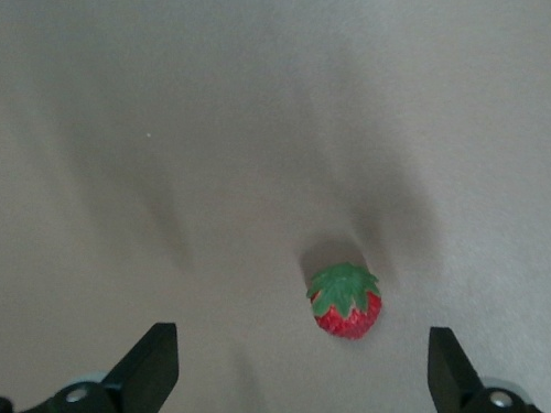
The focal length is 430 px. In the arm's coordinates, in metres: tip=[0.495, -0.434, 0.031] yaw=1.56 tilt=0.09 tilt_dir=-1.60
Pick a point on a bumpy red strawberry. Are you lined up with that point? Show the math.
Bumpy red strawberry: pixel (343, 294)
Going straight down, the gripper lands at: (316, 315)
Error right in the picture ≈ 0.015 m
Error up in the picture ≈ 0.017 m
Picture right, in the arm's axes = (cos(yaw), sin(yaw)) = (cos(1.56), sin(1.56)) = (0.011, 1.000)
Picture up, in the arm's axes = (-sin(yaw), cos(yaw)) = (-1.000, 0.011)
Move = error right × picture right + error up × picture up = 0.015 × (0.011, 1.000) + 0.017 × (-1.000, 0.011) = (-0.017, 0.015) m
Goal = tip + move = (0.495, -0.434) + (-0.017, 0.015) = (0.478, -0.419) m
Distance to move = √((-0.017)² + 0.015²) = 0.023 m
Lined up (within 0.02 m)? 0.023 ≥ 0.02, so no
